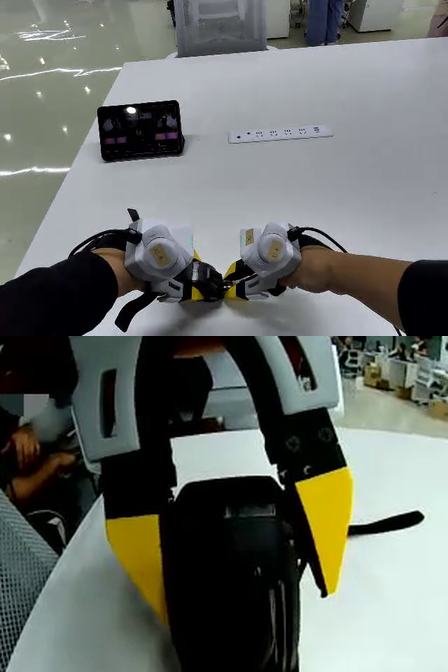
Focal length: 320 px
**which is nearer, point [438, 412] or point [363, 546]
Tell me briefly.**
Closer: point [363, 546]

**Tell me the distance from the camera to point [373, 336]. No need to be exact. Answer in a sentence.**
It's about 426 cm away.

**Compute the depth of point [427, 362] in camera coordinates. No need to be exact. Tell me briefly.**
Roughly 351 cm.

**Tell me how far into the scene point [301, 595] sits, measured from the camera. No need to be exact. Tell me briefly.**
Roughly 17 cm from the viewpoint.

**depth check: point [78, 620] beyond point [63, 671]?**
Yes

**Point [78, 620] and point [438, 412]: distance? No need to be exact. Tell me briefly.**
Close to 420 cm.

